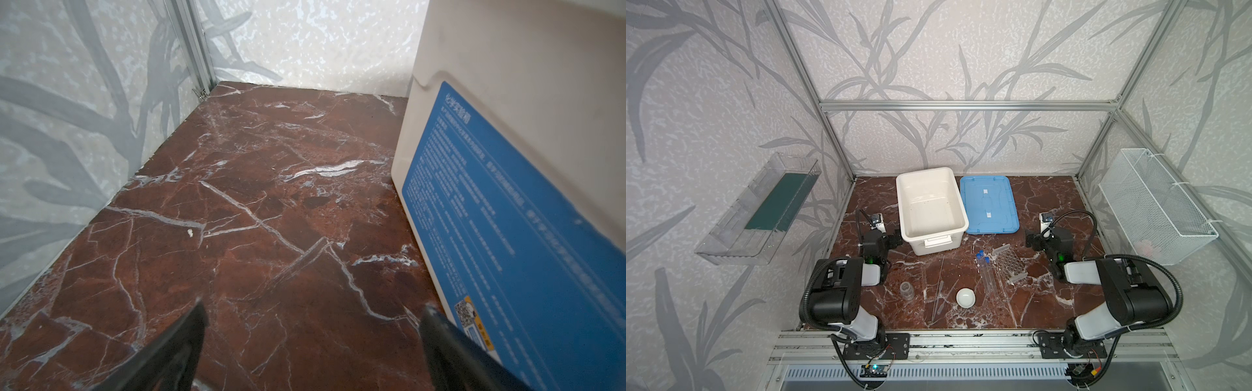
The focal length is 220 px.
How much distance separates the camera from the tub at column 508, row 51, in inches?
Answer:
about 3.7 inches
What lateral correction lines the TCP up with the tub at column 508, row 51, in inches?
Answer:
3.4 inches to the right
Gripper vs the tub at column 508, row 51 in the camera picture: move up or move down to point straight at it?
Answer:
up
